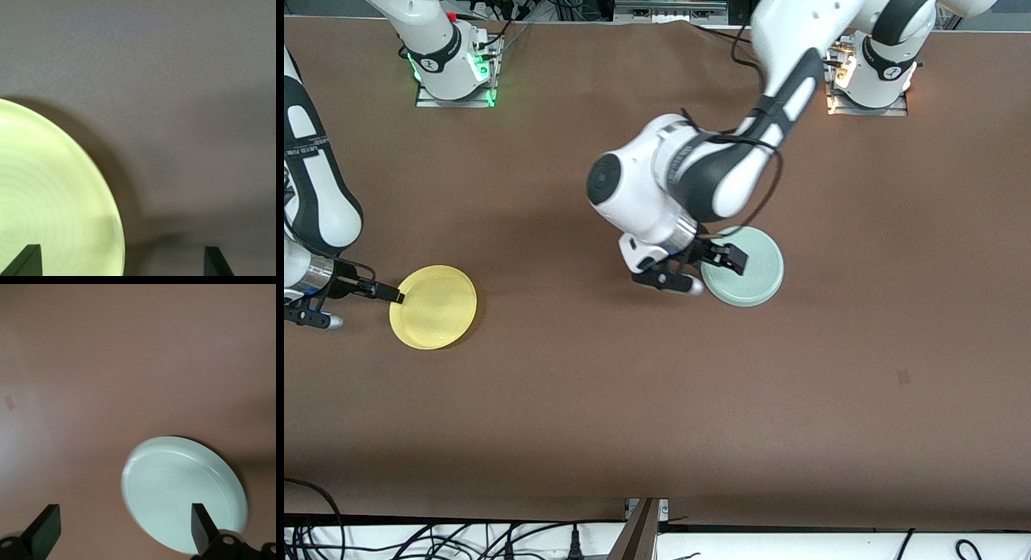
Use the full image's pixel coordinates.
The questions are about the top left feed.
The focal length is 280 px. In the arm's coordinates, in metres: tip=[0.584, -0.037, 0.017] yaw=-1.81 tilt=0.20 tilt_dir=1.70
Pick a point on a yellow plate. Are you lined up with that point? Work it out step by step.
Yellow plate: pixel (6, 209)
Spot straight below the gripper: (133, 235)
Offset right in the image ≈ -0.091 m
Offset up in the image ≈ 0.014 m
Image right, in the arm's axes = (cos(yaw), sin(yaw)) = (cos(-1.81), sin(-1.81)) = (-0.237, -0.972)
Image up, in the arm's axes = (-sin(yaw), cos(yaw)) = (0.972, -0.237)
Move = offset right * image right + offset up * image up = -0.091 * (-0.237, -0.972) + 0.014 * (0.972, -0.237) = (0.035, 0.085) m
New position = tip + move = (0.584, -0.037) + (0.035, 0.085) = (0.619, 0.048) m
Length of the move = sqrt(0.035^2 + 0.085^2) = 0.092 m
Lined up (within 0.02 m)? 0.092 >= 0.02, so no
